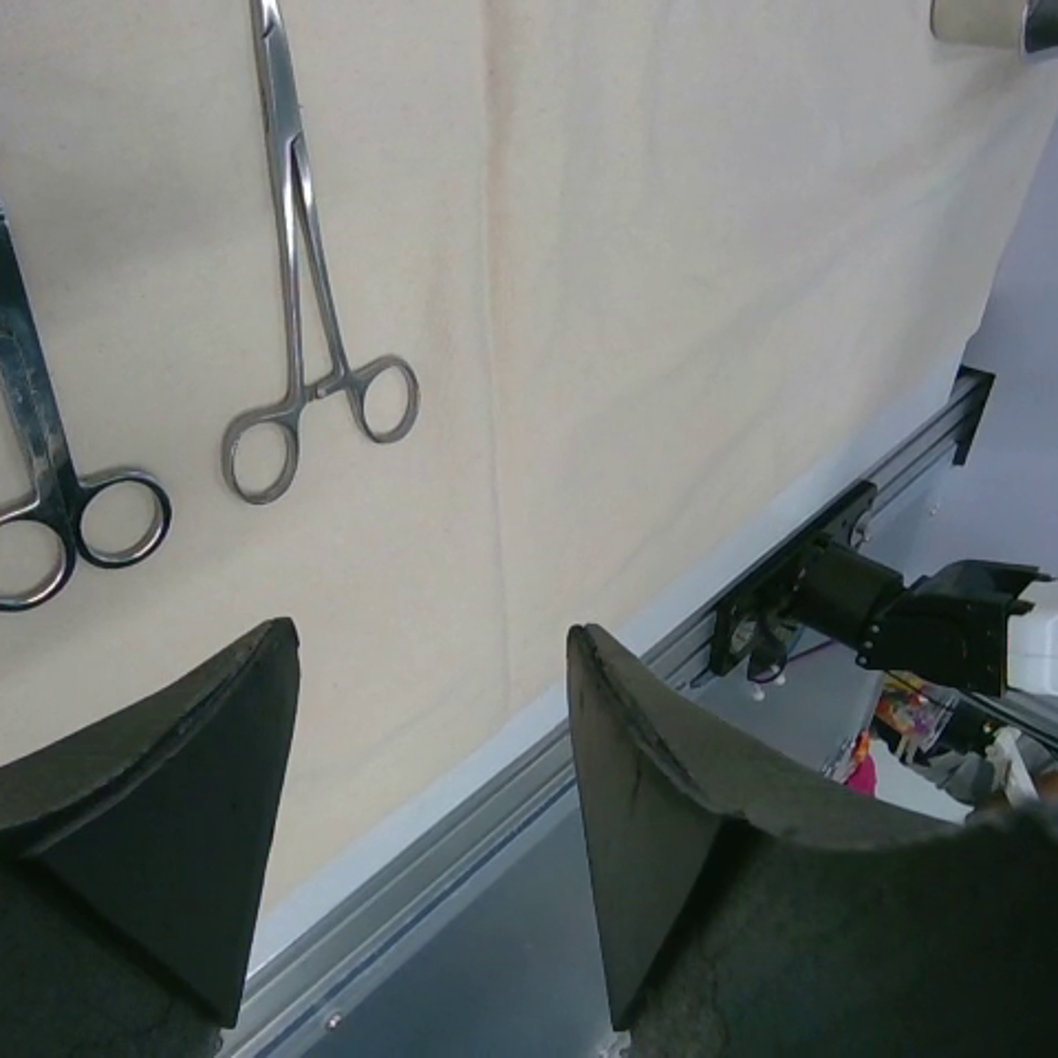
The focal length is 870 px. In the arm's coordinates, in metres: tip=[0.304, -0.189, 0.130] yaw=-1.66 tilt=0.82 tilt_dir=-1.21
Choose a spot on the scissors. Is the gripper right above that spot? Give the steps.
Scissors: at (60, 497)
Where the gripper would land: (139, 433)
Gap right in the image ≈ -0.022 m
Gap up in the image ≈ -0.009 m
Image right, in the arm's axes = (cos(yaw), sin(yaw)) = (cos(-1.66), sin(-1.66)) = (-0.089, -0.996)
Image up, in the arm's axes = (-sin(yaw), cos(yaw)) = (0.996, -0.089)
Move = gap right × image right + gap up × image up = -0.022 × (-0.089, -0.996) + (-0.009) × (0.996, -0.089) = (-0.007, 0.023) m
Target = tip + move = (0.304, -0.189) + (-0.007, 0.023) = (0.297, -0.166) m
Length of the move = √((-0.007)² + 0.023²) = 0.024 m
Lined up (within 0.02 m)? 0.024 ≥ 0.02, so no
